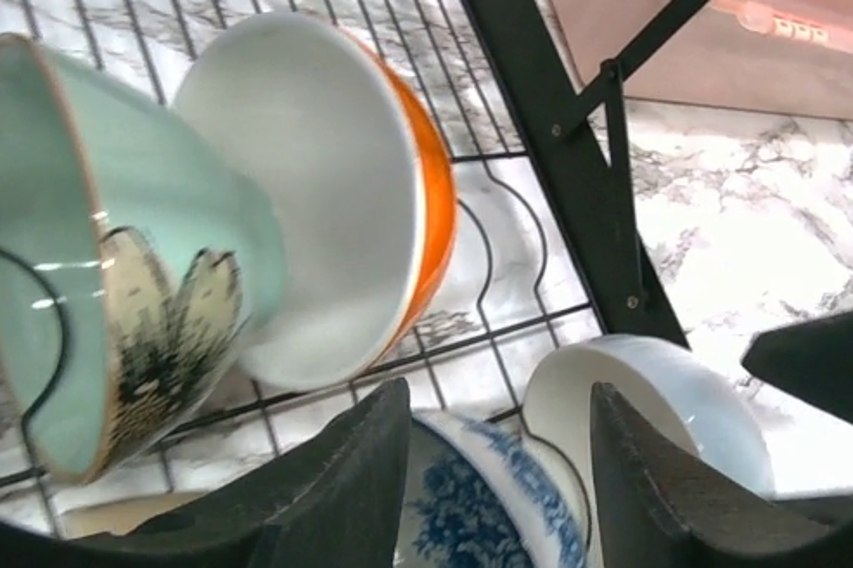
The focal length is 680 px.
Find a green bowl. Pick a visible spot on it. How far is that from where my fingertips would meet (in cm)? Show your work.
Where the fingertips would meet: at (499, 397), depth ≈ 14.9 cm
Green bowl: at (156, 246), depth ≈ 15.4 cm
Forward = object depth - fingertip depth = 15.4 - 14.9 = 0.5 cm
Right of the fingertips ≈ -7.9 cm
Down from the fingertips ≈ -3.4 cm
Total distance = √(forward² + right² + down²) = √(0.5² + (-7.9)² + (-3.4)²) = 8.6 cm
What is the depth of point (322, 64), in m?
0.20
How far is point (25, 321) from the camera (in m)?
0.22
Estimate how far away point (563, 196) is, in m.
0.35
